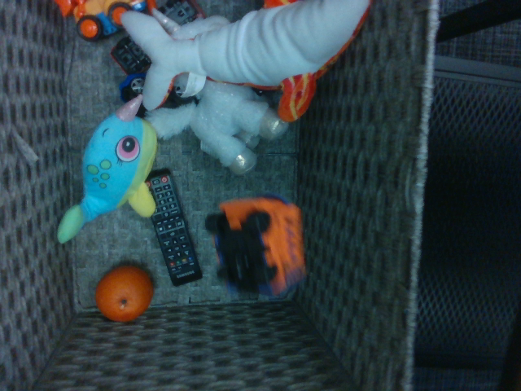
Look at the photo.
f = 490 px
the black remote width, estimated	40 mm
nearest pick (the black remote, the basket)	The basket
the black remote overall length	158 mm
sensor-to-orange fruit distance	623 mm
